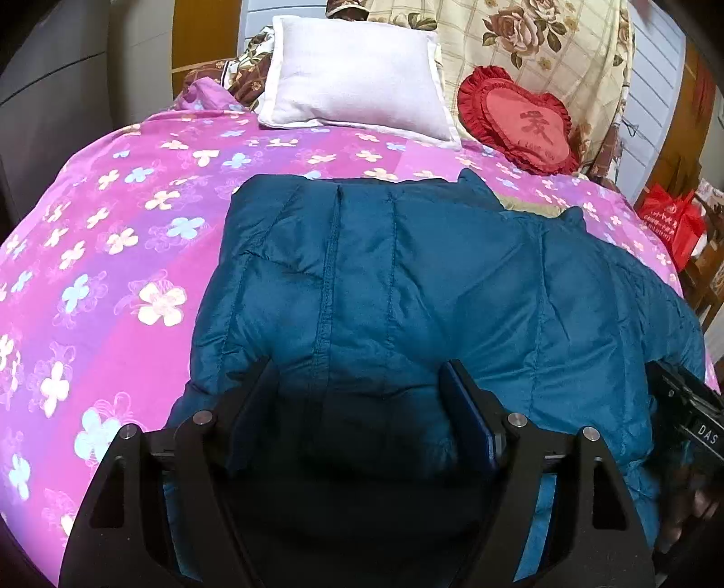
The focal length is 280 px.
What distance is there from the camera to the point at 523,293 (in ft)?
0.393

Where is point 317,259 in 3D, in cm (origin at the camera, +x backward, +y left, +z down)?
(-12.6, 1.8, -1.7)

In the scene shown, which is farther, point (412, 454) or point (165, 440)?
point (412, 454)

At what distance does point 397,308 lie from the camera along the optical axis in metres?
0.117

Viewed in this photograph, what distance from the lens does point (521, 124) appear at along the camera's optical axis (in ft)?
1.918

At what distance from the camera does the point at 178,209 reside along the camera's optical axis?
22.8cm

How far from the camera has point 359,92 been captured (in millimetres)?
428

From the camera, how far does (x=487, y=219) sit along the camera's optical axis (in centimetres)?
13.9

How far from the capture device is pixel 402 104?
1.497 ft

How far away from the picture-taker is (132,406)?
109 millimetres

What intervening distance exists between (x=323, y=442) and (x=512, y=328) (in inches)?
3.79

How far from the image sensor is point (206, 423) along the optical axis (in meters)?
0.066

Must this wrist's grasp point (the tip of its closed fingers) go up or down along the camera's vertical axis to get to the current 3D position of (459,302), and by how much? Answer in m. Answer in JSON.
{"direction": "up", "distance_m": 0.032}

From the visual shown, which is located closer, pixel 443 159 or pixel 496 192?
pixel 496 192

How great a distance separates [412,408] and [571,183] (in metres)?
0.836

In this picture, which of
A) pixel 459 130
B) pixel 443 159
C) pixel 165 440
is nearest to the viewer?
pixel 165 440

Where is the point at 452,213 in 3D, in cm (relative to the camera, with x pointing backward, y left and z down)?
(-13.9, -5.1, -4.4)

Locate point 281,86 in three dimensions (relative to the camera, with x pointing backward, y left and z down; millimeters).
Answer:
(-412, 149, -407)

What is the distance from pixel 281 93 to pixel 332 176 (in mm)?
295

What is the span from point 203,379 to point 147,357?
0.221 ft

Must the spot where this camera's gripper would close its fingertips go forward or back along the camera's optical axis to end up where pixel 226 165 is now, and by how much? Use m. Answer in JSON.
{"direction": "forward", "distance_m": 0.165}

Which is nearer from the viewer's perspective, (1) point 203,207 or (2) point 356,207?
(2) point 356,207

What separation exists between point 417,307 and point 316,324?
0.043m

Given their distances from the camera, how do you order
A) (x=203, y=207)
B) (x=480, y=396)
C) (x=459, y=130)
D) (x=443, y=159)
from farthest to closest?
(x=459, y=130)
(x=443, y=159)
(x=203, y=207)
(x=480, y=396)

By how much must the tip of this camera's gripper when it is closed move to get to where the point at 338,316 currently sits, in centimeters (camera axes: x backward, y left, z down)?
(1.4, 0.8, -2.6)

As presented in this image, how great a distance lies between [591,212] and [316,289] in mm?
686

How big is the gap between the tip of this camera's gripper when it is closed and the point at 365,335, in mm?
24
